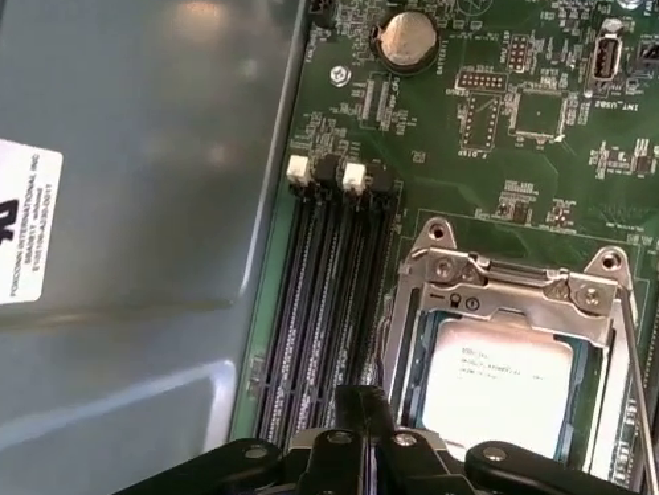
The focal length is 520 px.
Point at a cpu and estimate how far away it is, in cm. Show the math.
Location: (499, 381)
Edge pixels: (426, 384), (568, 400)
Size in pixels = sqrt((568 - 426)**2 + (400 - 384)**2) = 143 px
True size ~ 4.4 cm
Depth = focal length * true size / size in pixels = 520 * 4.4 / 143 = 16.0 cm
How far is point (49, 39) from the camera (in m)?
0.095
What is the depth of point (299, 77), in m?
0.203
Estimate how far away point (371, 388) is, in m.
0.148
